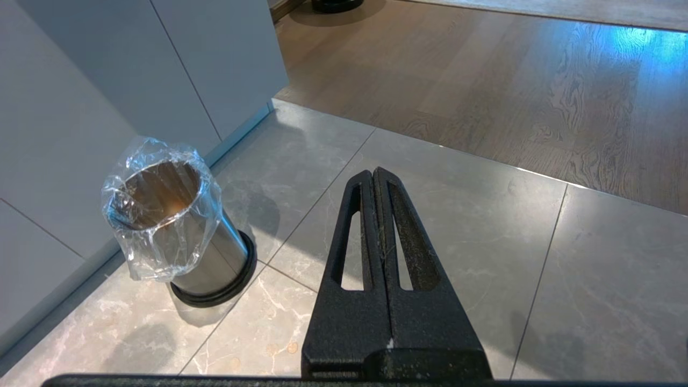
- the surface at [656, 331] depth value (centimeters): 66.3
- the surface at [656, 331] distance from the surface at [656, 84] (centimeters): 88.6
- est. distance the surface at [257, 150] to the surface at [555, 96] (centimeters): 101.0
